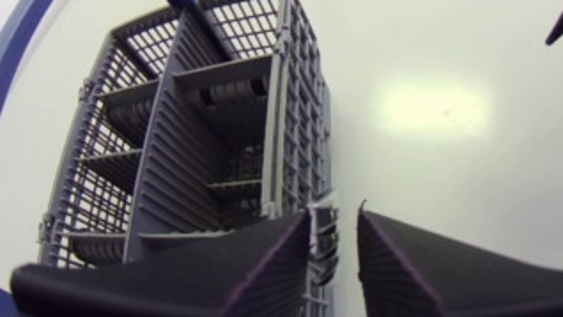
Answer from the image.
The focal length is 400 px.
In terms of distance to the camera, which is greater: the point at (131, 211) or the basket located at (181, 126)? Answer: basket located at (181, 126)
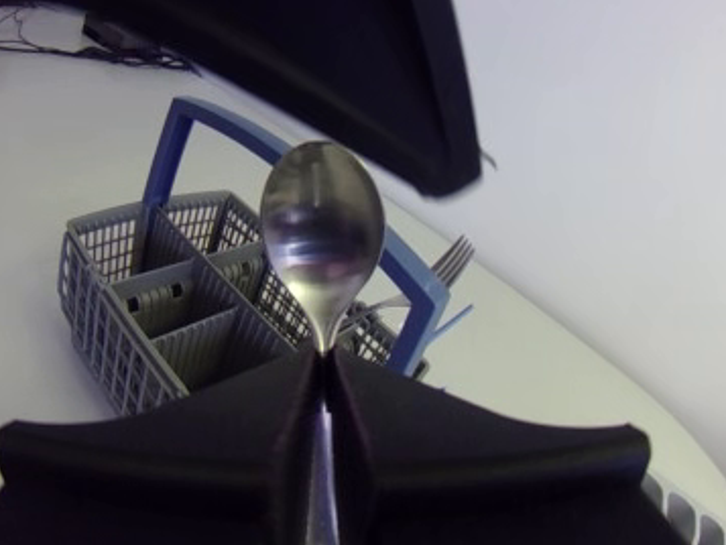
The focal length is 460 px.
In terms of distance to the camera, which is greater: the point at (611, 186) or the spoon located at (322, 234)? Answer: point at (611, 186)
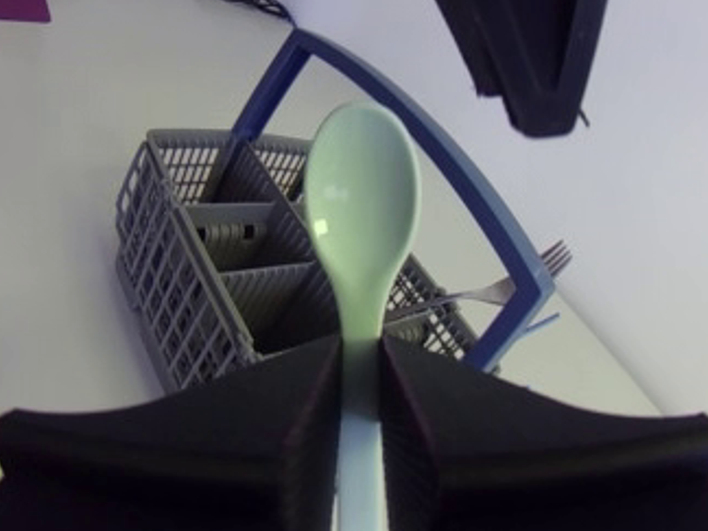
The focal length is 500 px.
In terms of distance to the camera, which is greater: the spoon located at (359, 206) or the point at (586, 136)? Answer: point at (586, 136)
